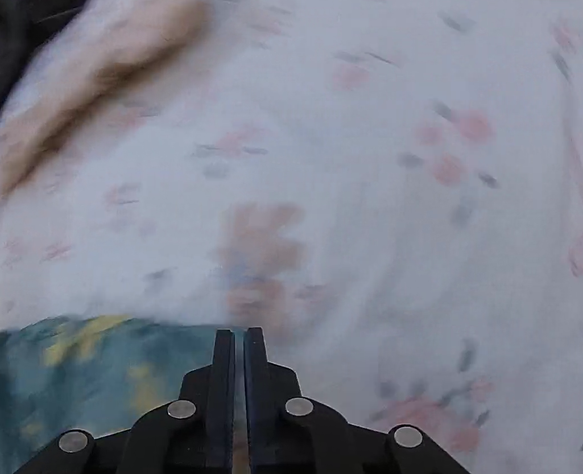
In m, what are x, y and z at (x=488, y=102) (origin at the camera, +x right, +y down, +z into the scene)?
(0.103, -0.067, 0.146)

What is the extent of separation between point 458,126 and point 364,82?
0.195ft

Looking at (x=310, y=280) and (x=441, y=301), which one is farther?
(x=310, y=280)

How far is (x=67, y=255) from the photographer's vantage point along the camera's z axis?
244 millimetres

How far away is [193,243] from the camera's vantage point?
19.2 centimetres

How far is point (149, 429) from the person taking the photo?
2.48 inches

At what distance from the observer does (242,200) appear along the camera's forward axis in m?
0.188

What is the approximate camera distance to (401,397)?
0.124m

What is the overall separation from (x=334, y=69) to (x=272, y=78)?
0.043m

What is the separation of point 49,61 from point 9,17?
187 millimetres

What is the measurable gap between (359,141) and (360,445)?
140mm

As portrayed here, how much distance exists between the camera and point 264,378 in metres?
0.089

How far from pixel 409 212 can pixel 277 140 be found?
0.085 meters

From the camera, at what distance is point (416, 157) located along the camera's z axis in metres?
0.154

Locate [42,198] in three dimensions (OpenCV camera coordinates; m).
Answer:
(-0.262, -0.045, 0.299)

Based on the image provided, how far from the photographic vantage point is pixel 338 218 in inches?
6.36

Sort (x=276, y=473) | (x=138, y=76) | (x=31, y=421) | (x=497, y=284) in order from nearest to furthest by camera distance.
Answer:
(x=276, y=473) → (x=497, y=284) → (x=31, y=421) → (x=138, y=76)

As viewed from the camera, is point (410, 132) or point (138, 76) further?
point (138, 76)

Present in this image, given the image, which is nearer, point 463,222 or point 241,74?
point 463,222

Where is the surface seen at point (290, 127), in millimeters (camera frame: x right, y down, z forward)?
(1, -62, 190)

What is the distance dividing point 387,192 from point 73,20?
2.705ft

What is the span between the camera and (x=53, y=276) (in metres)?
0.243

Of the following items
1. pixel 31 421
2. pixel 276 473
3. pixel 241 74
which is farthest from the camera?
pixel 241 74
